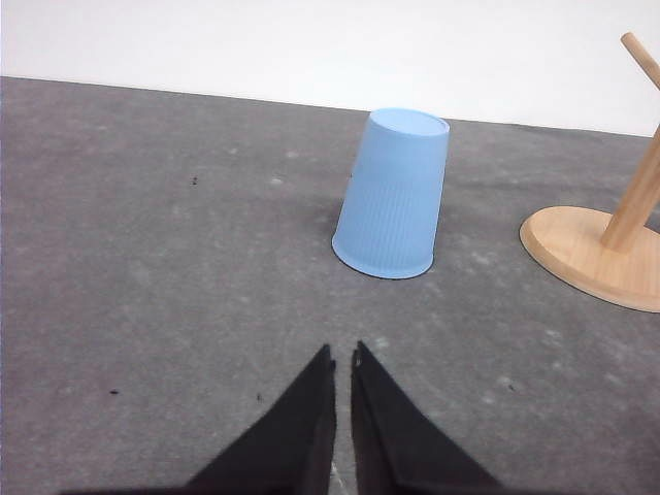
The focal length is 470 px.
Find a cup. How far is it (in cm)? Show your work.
Pixel: (384, 237)
Endpoints: (378, 277), (401, 108)
Span in the image = sqrt((401 - 378)^2 + (277 - 108)^2) = 171 px
Real span: about 12.7 cm
Distance from the camera = focal length * real span / span in the image = 470 * 12.7 / 171 = 34.9 cm
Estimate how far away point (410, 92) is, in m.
0.721
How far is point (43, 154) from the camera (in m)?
0.459
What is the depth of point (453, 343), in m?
0.307
